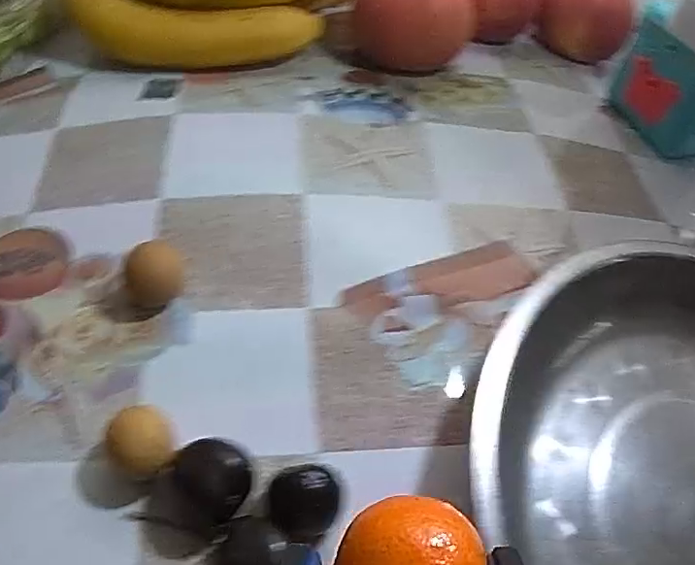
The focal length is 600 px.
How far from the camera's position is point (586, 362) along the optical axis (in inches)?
9.43

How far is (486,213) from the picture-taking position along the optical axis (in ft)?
0.94

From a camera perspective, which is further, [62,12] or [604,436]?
[62,12]

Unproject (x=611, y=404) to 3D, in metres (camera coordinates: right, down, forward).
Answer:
(0.112, 0.049, 0.232)

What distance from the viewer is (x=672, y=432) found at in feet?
0.75

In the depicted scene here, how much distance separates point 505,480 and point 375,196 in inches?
5.86

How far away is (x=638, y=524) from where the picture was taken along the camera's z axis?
0.659ft

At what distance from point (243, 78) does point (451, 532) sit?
29.6cm

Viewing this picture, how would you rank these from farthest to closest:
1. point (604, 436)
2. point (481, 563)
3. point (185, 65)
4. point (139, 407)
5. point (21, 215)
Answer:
point (185, 65) → point (21, 215) → point (604, 436) → point (139, 407) → point (481, 563)

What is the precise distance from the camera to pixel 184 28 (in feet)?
1.04

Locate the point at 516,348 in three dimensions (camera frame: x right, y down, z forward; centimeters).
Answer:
(6.0, 2.3, 20.5)

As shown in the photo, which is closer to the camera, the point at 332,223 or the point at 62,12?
the point at 332,223

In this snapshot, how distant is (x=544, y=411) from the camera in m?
0.22

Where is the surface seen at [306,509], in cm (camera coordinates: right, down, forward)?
(-1.4, 7.1, 17.8)

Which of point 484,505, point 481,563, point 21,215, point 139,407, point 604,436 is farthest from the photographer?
point 21,215

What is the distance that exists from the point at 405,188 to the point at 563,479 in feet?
0.51

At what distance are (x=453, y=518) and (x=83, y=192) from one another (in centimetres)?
23.8

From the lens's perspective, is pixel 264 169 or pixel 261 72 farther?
pixel 261 72

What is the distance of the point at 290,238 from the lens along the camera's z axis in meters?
0.26

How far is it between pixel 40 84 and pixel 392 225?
9.47 inches

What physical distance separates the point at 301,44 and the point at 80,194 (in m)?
0.15

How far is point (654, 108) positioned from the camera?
0.34 m

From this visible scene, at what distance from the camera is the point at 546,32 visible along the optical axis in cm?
39.5
